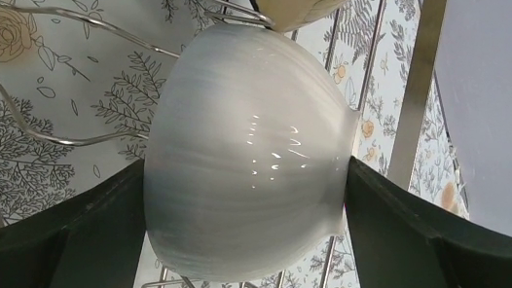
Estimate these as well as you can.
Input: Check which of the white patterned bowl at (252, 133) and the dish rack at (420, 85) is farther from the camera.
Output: The dish rack
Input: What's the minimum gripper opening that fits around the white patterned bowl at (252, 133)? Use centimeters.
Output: 7.0 centimeters
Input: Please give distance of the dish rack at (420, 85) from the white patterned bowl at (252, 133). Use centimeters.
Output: 12.3 centimeters
